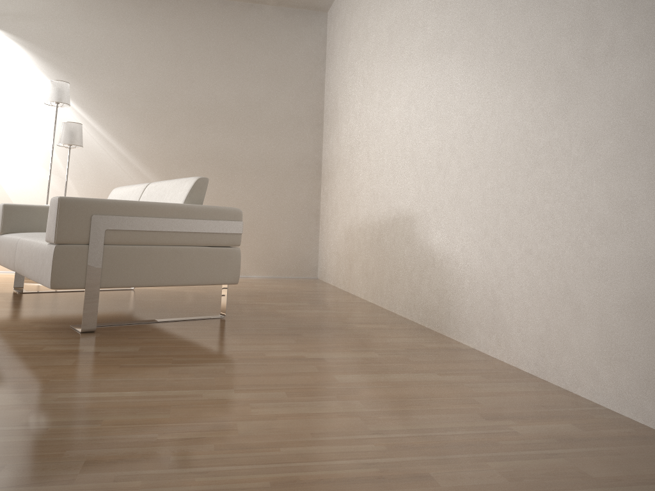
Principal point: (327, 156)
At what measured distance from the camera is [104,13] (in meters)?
5.50

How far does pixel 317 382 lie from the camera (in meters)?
1.75

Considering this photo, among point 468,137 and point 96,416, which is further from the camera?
point 468,137

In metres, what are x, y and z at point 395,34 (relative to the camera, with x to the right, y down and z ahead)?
(0.45, -0.80, 3.69)

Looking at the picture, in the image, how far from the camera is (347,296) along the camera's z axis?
4.15 metres

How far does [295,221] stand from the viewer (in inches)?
222

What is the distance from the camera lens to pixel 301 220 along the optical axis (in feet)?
18.6

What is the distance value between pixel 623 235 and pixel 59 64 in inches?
205

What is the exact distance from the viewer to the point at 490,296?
7.43 feet

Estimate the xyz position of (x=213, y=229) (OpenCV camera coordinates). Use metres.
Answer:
(-0.57, 0.37, 2.80)

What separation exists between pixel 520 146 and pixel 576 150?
33 centimetres

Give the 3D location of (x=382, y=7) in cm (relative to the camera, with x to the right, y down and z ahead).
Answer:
(40, -106, 401)

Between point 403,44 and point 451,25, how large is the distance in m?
0.71

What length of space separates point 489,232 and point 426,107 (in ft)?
3.15

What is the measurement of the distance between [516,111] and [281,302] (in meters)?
2.13

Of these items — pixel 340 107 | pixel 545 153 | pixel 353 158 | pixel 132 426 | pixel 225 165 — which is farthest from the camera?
pixel 225 165

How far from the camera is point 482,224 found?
2.37 meters

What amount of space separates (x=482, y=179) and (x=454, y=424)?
1.19 metres

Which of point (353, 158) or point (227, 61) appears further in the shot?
point (227, 61)

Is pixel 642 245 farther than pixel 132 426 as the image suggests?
Yes

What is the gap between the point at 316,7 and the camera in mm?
5881

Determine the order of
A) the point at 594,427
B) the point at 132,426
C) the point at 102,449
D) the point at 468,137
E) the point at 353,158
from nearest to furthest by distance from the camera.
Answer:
the point at 102,449
the point at 132,426
the point at 594,427
the point at 468,137
the point at 353,158

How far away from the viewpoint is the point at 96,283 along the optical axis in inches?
96.0
